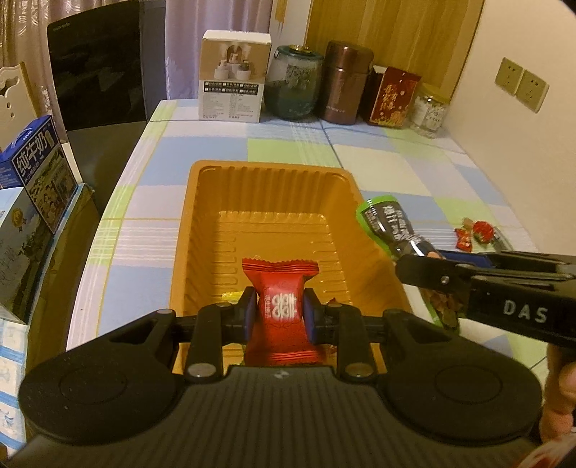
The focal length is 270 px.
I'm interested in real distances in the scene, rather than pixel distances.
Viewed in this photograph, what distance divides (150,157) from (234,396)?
0.454 m

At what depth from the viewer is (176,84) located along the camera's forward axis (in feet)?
4.288

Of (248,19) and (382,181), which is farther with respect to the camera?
(248,19)

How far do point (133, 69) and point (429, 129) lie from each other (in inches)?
32.67

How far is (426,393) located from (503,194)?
0.743 m

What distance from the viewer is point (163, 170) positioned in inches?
15.78

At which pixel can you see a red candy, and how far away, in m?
(281, 306), 0.134 m

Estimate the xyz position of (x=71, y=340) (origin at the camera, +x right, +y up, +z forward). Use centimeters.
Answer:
(-22.4, -12.1, 20.2)

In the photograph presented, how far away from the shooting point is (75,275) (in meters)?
0.668

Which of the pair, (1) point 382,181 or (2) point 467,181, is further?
(2) point 467,181

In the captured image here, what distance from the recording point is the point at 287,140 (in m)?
0.516

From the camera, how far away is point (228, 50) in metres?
0.417

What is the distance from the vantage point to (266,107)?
587mm

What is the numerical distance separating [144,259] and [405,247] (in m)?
0.276

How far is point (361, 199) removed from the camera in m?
0.326

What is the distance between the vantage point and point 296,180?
13.78 inches

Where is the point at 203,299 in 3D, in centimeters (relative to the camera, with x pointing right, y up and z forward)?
(-7.4, -7.0, 24.7)
